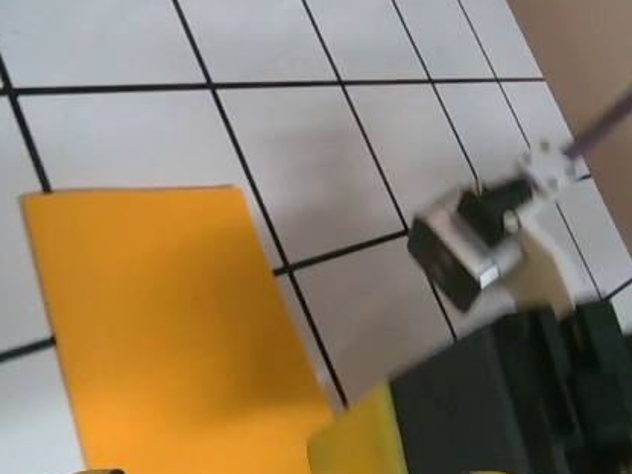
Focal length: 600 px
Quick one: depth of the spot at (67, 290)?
Approximately 21.7 cm.

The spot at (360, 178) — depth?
Approximately 35.2 cm.

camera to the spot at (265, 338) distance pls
Approximately 26.6 cm.

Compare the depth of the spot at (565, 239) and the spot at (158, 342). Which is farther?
The spot at (565, 239).

